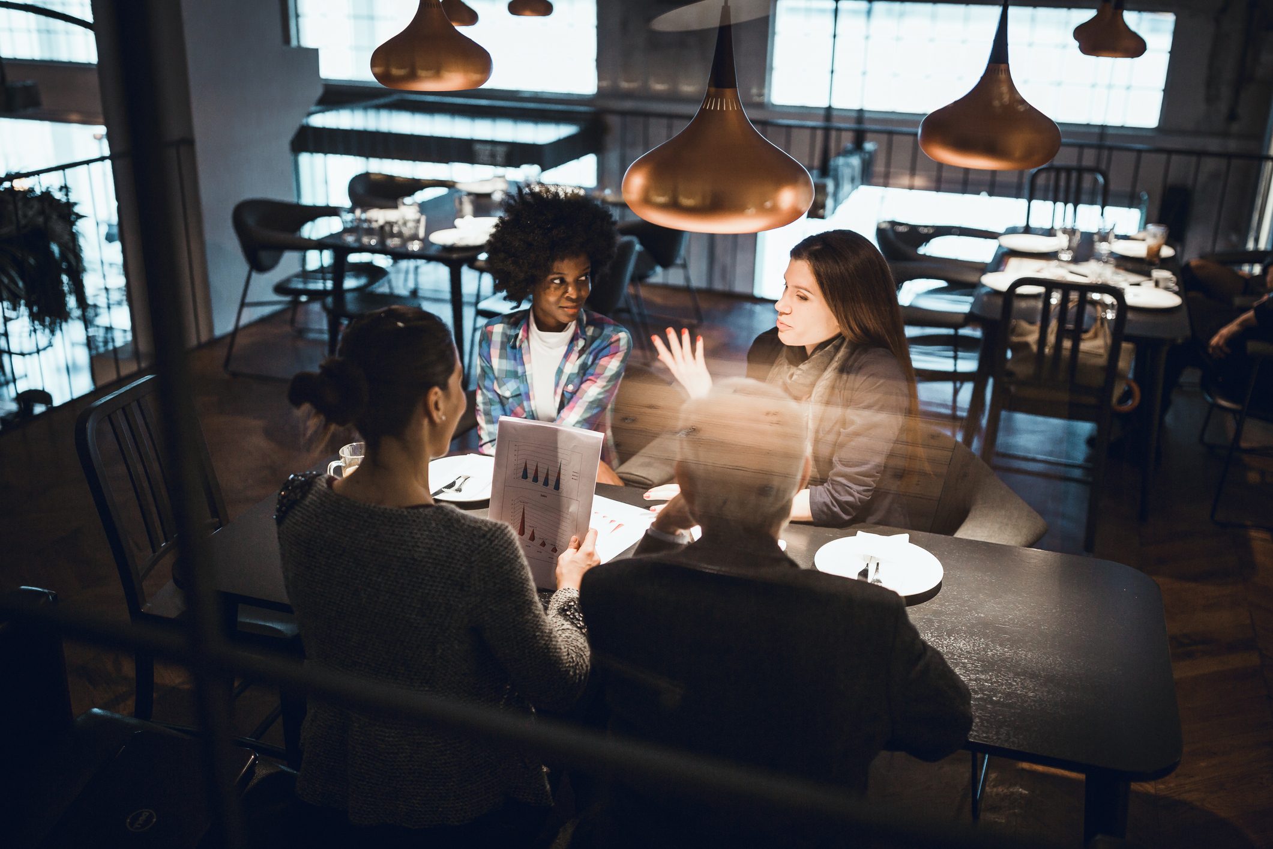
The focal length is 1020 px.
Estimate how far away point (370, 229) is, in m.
4.22
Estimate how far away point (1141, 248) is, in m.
3.98
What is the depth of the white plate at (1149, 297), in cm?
342.8
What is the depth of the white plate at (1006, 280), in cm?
356.1
